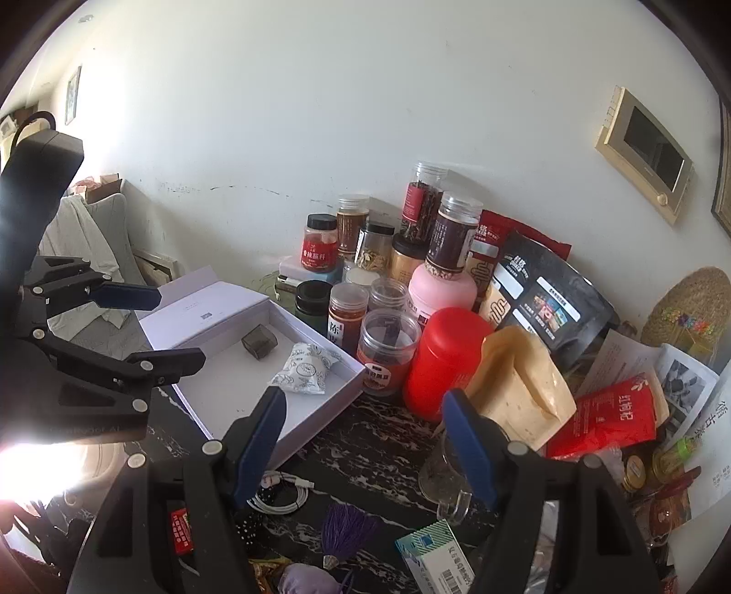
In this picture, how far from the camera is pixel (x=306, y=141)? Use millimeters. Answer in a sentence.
Pixel (x=306, y=141) lies at roughly 478 millimeters from the camera.

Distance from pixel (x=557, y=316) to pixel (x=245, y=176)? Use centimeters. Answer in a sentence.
The vector from pixel (x=245, y=176) to pixel (x=557, y=316) has a length of 66.4 centimeters.

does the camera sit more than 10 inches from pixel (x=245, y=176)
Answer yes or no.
Yes

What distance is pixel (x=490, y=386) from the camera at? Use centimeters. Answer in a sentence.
Seen from the camera, pixel (x=490, y=386) lies at a depth of 31.3 centimeters.

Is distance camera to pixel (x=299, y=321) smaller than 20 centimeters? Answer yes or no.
No

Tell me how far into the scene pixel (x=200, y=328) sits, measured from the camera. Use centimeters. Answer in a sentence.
Pixel (x=200, y=328) appears at a camera distance of 38.5 centimeters.

